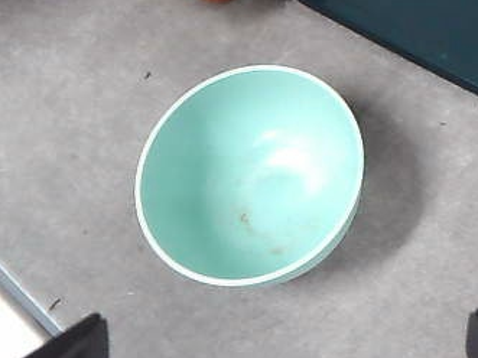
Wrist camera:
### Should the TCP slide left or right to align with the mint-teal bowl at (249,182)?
Left

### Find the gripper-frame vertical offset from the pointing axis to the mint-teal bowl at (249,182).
69 mm down

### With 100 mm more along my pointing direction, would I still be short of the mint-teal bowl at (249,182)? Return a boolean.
True

